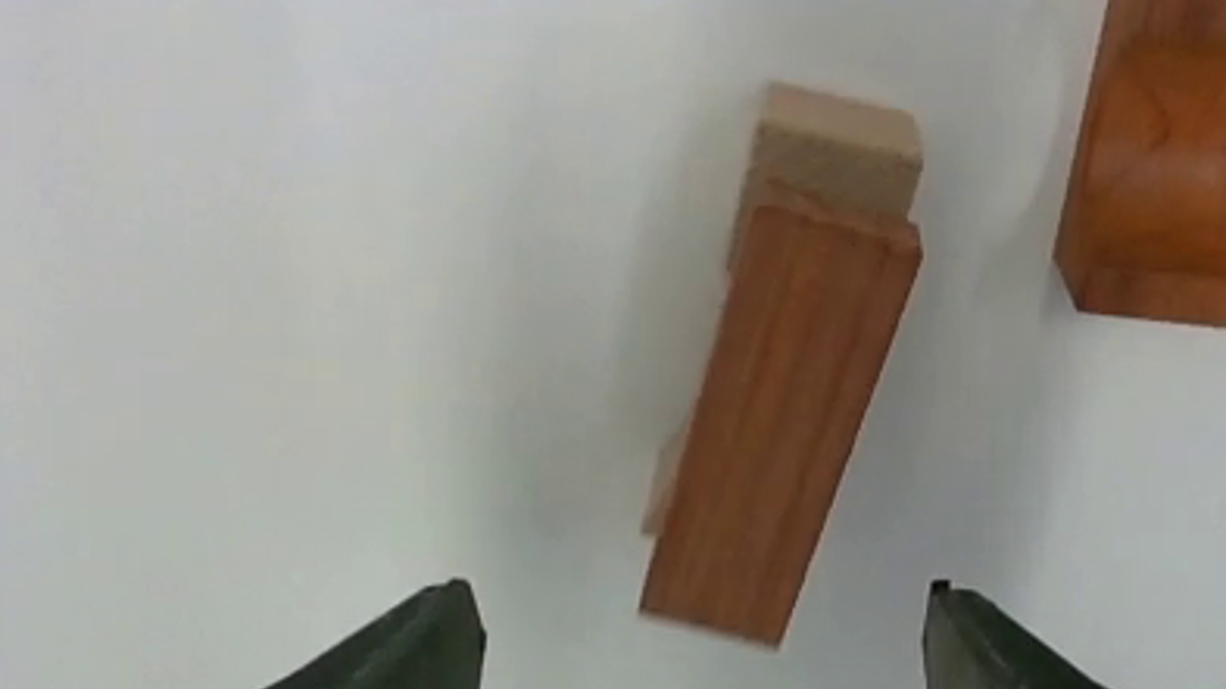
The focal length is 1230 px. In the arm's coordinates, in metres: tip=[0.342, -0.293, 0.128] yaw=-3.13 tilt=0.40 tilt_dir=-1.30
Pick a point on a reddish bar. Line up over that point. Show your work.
Reddish bar: at (781, 422)
Where the gripper would land: (755, 367)
Gap right in the picture ~ 0.005 m
Gap up in the picture ~ -0.011 m
Picture right, in the arm's axes = (cos(yaw), sin(yaw)) = (cos(-3.13), sin(-3.13)) = (-1.000, -0.012)
Picture up, in the arm's axes = (-sin(yaw), cos(yaw)) = (0.012, -1.000)
Move = gap right * picture right + gap up * picture up = 0.005 * (-1.000, -0.012) + (-0.011) * (0.012, -1.000) = (-0.005, 0.011) m
Goal = tip + move = (0.342, -0.293) + (-0.005, 0.011) = (0.337, -0.282) m
Length of the move = sqrt((-0.005)**2 + 0.011**2) = 0.012 m
Lined up before moving (within 0.02 m)? 0.012 < 0.02, so yes
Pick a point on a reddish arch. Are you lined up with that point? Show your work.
Reddish arch: at (1171, 132)
Where the gripper would land: (755, 367)
Gap right in the picture ~ 0.072 m
Gap up in the picture ~ 0.034 m
Picture right, in the arm's axes = (cos(yaw), sin(yaw)) = (cos(-3.13), sin(-3.13)) = (-1.000, -0.012)
Picture up, in the arm's axes = (-sin(yaw), cos(yaw)) = (0.012, -1.000)
Move = gap right * picture right + gap up * picture up = 0.072 * (-1.000, -0.012) + 0.034 * (0.012, -1.000) = (-0.072, -0.035) m
Goal = tip + move = (0.342, -0.293) + (-0.072, -0.035) = (0.270, -0.328) m
Length of the move = sqrt((-0.072)**2 + (-0.035)**2) = 0.080 m
Lined up (within 0.02 m)? 0.080 >= 0.02, so no
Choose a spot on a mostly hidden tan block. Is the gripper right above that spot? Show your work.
Mostly hidden tan block: at (834, 148)
Where the gripper would land: (755, 367)
Gap right in the picture ~ 0.012 m
Gap up in the picture ~ 0.035 m
Picture right, in the arm's axes = (cos(yaw), sin(yaw)) = (cos(-3.13), sin(-3.13)) = (-1.000, -0.012)
Picture up, in the arm's axes = (-sin(yaw), cos(yaw)) = (0.012, -1.000)
Move = gap right * picture right + gap up * picture up = 0.012 * (-1.000, -0.012) + 0.035 * (0.012, -1.000) = (-0.012, -0.035) m
Goal = tip + move = (0.342, -0.293) + (-0.012, -0.035) = (0.330, -0.328) m
Length of the move = sqrt((-0.012)**2 + (-0.035)**2) = 0.037 m
Lined up (within 0.02 m)? 0.037 >= 0.02, so no
